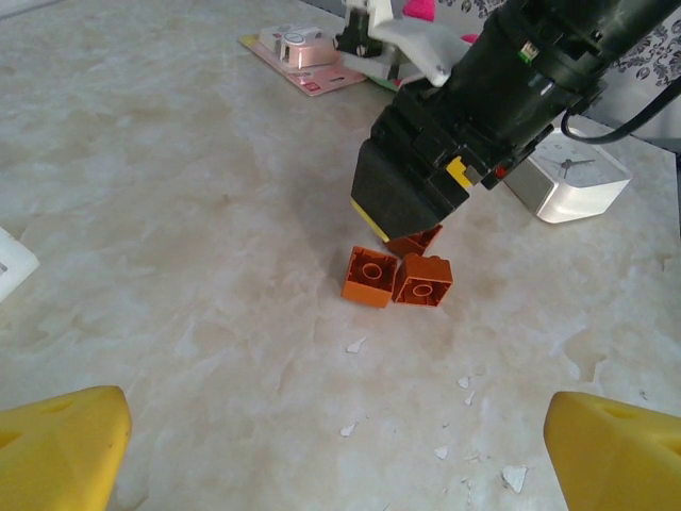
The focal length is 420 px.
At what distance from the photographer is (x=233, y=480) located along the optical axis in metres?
0.21

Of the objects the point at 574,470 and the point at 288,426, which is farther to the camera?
the point at 288,426

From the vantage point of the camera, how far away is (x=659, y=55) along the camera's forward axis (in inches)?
19.50

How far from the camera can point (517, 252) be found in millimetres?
344

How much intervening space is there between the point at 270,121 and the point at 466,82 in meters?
0.24

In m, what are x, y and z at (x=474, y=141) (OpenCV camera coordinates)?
(0.068, -0.057, 0.202)

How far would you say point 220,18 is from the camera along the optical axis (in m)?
0.52

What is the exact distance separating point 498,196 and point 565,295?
4.35 inches

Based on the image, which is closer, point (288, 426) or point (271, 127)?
point (288, 426)

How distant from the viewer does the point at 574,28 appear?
0.17 meters

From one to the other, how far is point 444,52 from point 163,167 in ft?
0.77

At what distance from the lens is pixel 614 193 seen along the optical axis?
0.37 meters

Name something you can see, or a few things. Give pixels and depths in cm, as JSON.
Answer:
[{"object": "white clock", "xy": [566, 176], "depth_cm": 36.1}, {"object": "marbled table", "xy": [161, 213], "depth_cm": 30.9}, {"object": "pink-white packet", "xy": [303, 50], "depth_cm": 45.0}]

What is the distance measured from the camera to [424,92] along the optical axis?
209 millimetres

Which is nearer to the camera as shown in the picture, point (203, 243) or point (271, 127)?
point (203, 243)

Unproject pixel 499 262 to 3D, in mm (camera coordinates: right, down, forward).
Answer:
(133, 3, 334)

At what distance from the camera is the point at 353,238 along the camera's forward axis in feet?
1.06

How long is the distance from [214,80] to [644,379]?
45.4 cm
